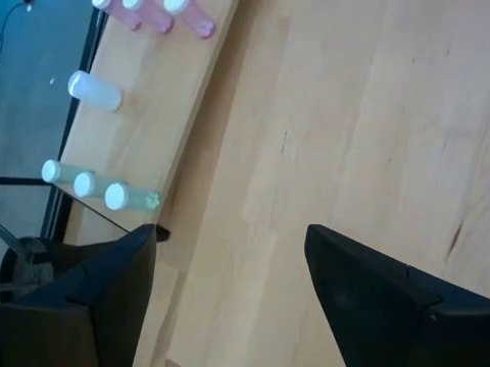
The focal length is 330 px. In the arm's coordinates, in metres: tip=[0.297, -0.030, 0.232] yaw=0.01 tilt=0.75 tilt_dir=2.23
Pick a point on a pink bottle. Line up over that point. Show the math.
Pink bottle: pixel (200, 18)
Where the gripper would land: (335, 255)
Error right in the picture ≈ -0.103 m
Error up in the picture ≈ 0.250 m
Picture right, in the arm's axes = (cos(yaw), sin(yaw)) = (cos(0.01), sin(0.01)) = (1.000, 0.010)
Picture up, in the arm's axes = (-sin(yaw), cos(yaw)) = (-0.010, 1.000)
Move = error right × picture right + error up × picture up = -0.103 × (1.000, 0.010) + 0.250 × (-0.010, 1.000) = (-0.105, 0.249) m
Target = tip + move = (0.297, -0.030) + (-0.105, 0.249) = (0.192, 0.219) m
Distance to move = √((-0.105)² + 0.249²) = 0.270 m
Already lined up (within 0.02 m)? 0.270 ≥ 0.02, so no
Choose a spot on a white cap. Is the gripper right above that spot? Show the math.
White cap: pixel (116, 197)
Where the gripper would land: (335, 255)
Error right in the picture ≈ -0.185 m
Error up in the picture ≈ 0.058 m
Picture right, in the arm's axes = (cos(yaw), sin(yaw)) = (cos(0.01), sin(0.01)) = (1.000, 0.010)
Picture up, in the arm's axes = (-sin(yaw), cos(yaw)) = (-0.010, 1.000)
Move = error right × picture right + error up × picture up = -0.185 × (1.000, 0.010) + 0.058 × (-0.010, 1.000) = (-0.186, 0.056) m
Target = tip + move = (0.297, -0.030) + (-0.186, 0.056) = (0.111, 0.026) m
Distance to move = √((-0.186)² + 0.056²) = 0.194 m
Lined up (within 0.02 m)? 0.194 ≥ 0.02, so no
